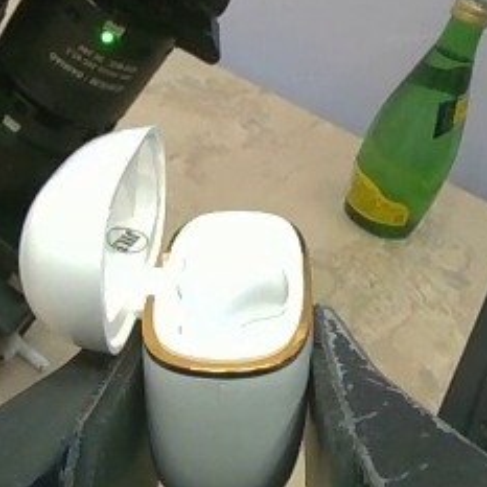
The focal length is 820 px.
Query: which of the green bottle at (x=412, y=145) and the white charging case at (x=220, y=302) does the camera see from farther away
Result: the green bottle
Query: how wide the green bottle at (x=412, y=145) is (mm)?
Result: 59 mm
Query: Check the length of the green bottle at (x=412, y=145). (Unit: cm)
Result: 18.6 cm
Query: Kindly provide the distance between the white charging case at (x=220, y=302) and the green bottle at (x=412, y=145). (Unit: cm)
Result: 49.2 cm
